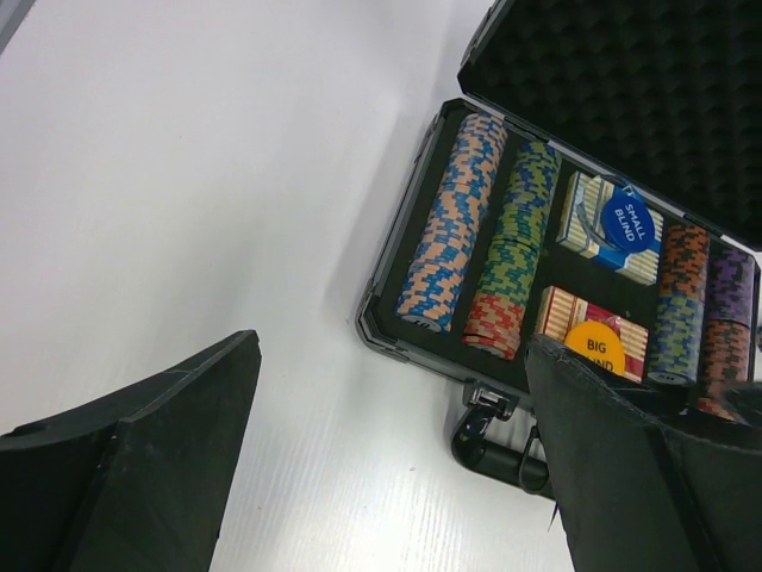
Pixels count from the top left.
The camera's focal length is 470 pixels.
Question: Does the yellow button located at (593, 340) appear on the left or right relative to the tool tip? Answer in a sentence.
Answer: To grasp the yellow button located at (593, 340), the jaws have to slide right.

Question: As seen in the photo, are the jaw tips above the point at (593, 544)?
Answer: Yes.

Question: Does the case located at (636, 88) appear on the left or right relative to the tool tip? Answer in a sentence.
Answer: To grasp the case located at (636, 88), the jaws have to slide right.

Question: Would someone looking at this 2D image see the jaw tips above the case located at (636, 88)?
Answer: No.

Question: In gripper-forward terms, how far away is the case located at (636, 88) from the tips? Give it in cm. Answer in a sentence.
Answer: Depth-wise, along the approach, the case located at (636, 88) lies in front of the fingers by 25.5 centimeters.

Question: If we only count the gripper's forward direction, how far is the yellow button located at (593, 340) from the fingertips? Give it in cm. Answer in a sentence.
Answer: The forward distance from the fingertips along the tool axis to the yellow button located at (593, 340) is 10.2 centimeters.

